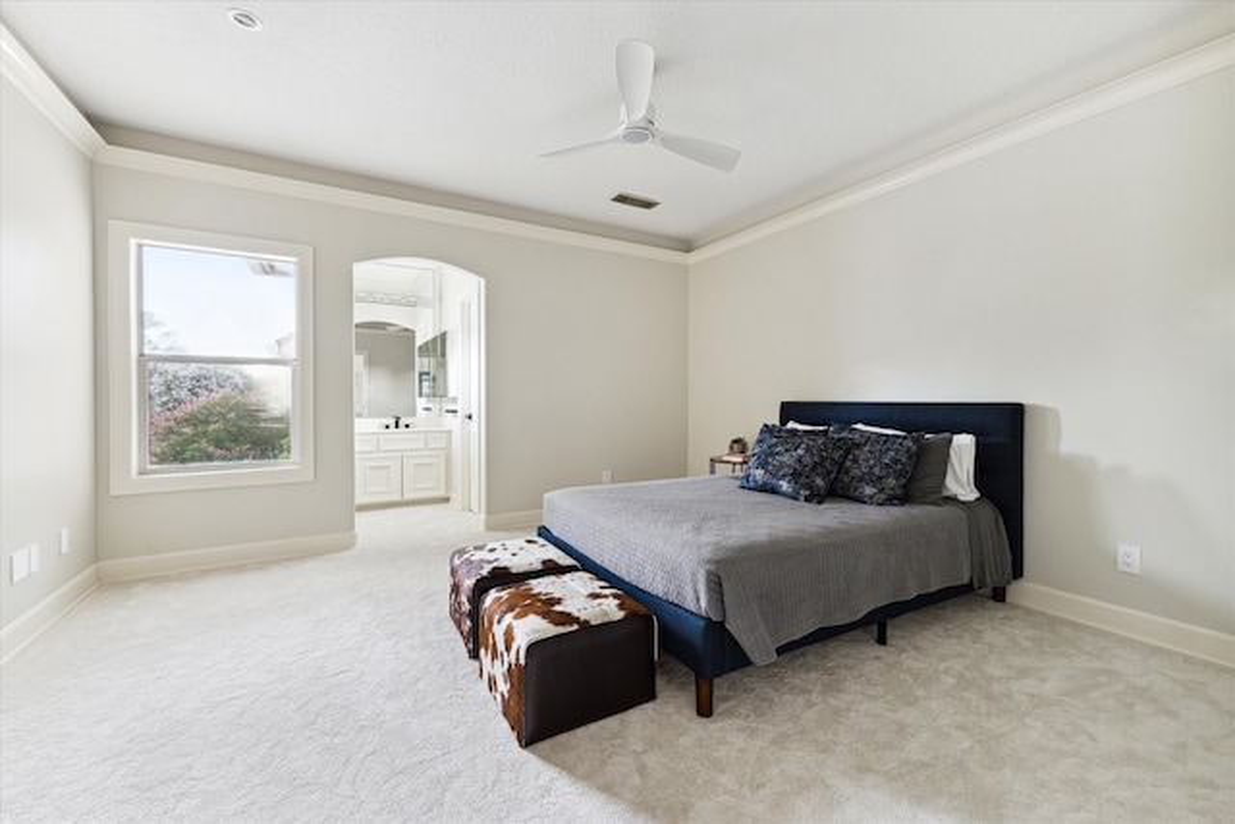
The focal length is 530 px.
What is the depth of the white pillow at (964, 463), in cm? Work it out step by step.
Edge pixels: (958, 433), (963, 501)
Actual span ≈ 38.3 cm
Apparent span = sqrt((963 - 958)^2 + (501 - 433)^2) = 68 px
Depth = focal length * actual span / apparent span = 530 * 38.3 / 68 = 298.5 cm
